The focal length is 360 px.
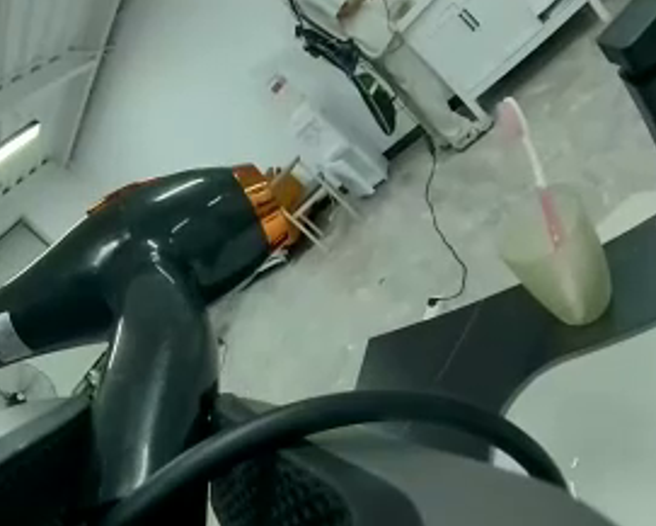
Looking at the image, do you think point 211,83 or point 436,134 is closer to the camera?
point 436,134

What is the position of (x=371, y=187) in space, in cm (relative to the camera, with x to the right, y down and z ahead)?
(33.4, -54.4, 283.8)

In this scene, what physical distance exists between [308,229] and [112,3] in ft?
8.310

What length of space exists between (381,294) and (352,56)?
51.55 inches

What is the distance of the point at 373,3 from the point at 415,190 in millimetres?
1119

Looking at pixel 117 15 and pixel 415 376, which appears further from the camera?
pixel 117 15

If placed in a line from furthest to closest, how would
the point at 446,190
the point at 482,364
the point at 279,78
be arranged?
the point at 279,78
the point at 446,190
the point at 482,364

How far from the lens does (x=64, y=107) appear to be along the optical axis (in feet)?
9.996

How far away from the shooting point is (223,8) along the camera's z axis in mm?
2442

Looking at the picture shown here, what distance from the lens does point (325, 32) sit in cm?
195.8

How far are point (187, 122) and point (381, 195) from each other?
192.8cm

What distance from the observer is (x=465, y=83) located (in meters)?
2.136

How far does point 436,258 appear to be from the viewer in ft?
6.011

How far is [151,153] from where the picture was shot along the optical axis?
11.491 ft

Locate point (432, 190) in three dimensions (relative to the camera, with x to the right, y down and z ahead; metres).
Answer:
(0.619, -0.409, 2.277)

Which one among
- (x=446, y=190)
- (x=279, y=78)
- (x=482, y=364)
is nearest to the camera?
(x=482, y=364)

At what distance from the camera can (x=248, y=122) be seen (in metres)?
3.116

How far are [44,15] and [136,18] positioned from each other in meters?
0.885

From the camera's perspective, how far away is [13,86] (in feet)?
6.286

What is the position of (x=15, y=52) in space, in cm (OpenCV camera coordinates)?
(-214.8, -160.8, 174.1)

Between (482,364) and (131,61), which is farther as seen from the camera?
(131,61)

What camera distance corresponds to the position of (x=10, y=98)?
1889mm

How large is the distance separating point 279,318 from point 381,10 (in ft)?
6.679
